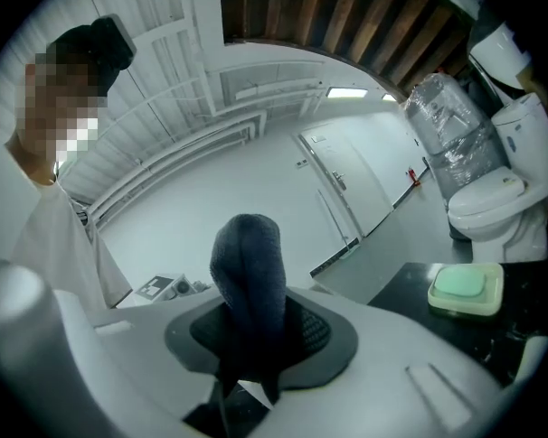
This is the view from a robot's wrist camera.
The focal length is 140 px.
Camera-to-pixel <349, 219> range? 1.92 metres
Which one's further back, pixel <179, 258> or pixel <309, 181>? pixel <309, 181>
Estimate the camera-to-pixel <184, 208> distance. 1.64 metres
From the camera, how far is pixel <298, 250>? 1.76 metres
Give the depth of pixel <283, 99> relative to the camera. 1.65 metres
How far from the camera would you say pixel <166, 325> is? 0.05 metres
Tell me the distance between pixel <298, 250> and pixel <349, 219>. 0.92 metres
